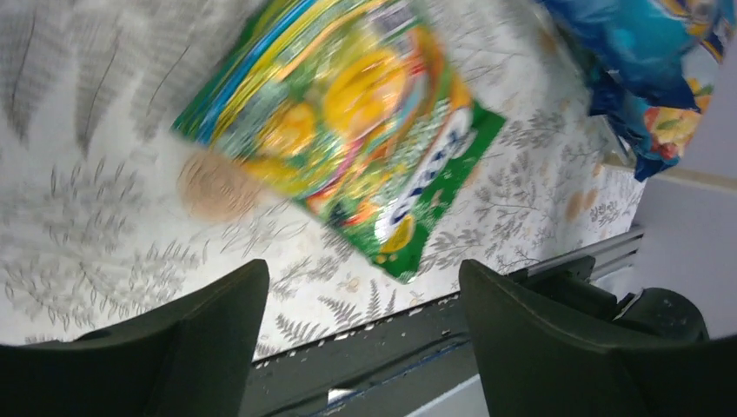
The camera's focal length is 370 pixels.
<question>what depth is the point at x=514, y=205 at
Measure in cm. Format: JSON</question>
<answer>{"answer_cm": 35.5}</answer>
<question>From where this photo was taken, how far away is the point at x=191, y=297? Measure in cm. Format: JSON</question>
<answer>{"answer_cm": 9.8}</answer>
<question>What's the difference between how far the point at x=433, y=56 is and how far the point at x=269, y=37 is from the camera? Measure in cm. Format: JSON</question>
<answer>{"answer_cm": 4.0}</answer>
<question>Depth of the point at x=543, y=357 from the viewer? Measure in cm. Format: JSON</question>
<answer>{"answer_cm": 7.6}</answer>
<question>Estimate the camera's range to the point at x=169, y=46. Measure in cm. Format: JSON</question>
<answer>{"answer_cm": 15.2}</answer>
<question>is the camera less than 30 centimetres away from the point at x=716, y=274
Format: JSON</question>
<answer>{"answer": false}</answer>
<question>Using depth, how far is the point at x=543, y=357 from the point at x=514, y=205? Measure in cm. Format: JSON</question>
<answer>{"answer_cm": 29.9}</answer>
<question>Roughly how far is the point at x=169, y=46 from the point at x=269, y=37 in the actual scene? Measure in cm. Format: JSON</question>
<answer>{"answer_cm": 4.1}</answer>
